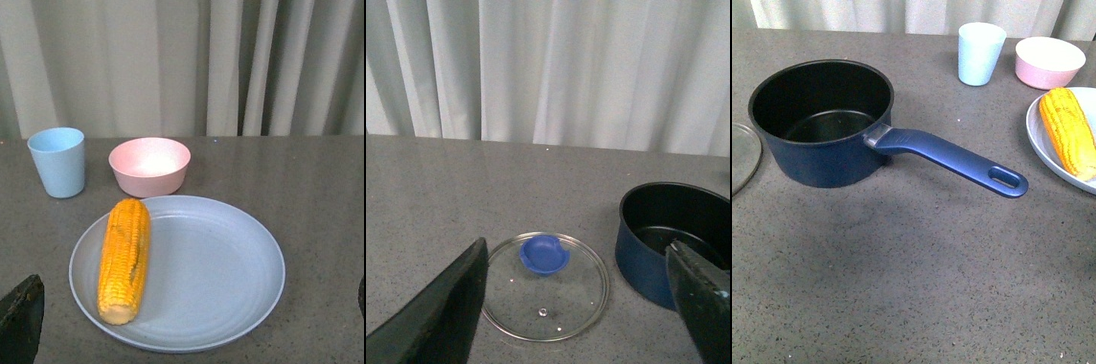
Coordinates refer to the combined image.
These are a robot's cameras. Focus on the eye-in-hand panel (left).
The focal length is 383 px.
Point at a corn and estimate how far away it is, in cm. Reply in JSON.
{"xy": [126, 259], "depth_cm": 37.3}
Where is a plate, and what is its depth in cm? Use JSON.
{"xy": [216, 270], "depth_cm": 41.7}
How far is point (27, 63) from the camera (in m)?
0.626
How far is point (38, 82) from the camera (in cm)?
64.5
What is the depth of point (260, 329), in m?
0.360
